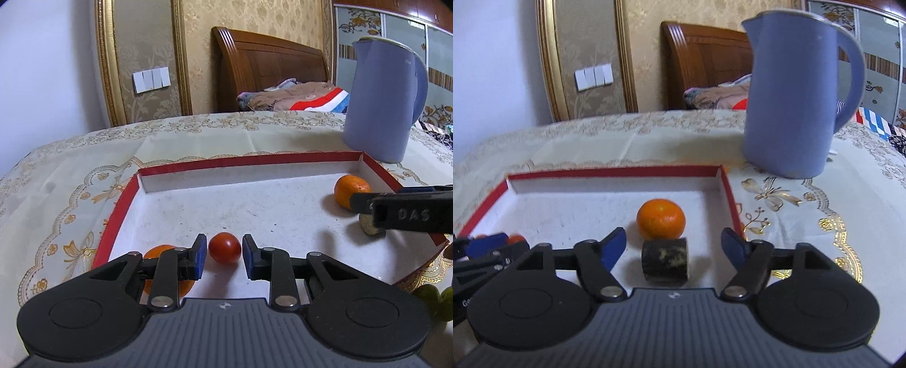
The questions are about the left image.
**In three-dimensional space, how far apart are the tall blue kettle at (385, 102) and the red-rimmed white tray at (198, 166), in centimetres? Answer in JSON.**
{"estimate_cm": 33.9}

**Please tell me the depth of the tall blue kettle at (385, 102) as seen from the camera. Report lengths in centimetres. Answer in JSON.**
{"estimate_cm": 27.0}

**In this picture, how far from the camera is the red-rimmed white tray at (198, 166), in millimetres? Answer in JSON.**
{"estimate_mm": 251}

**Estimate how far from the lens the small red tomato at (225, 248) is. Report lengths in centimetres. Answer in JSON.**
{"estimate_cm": 15.3}

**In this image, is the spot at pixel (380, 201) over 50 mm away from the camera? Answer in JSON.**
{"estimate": true}

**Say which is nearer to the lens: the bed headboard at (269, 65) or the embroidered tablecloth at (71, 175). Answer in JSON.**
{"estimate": "embroidered tablecloth"}

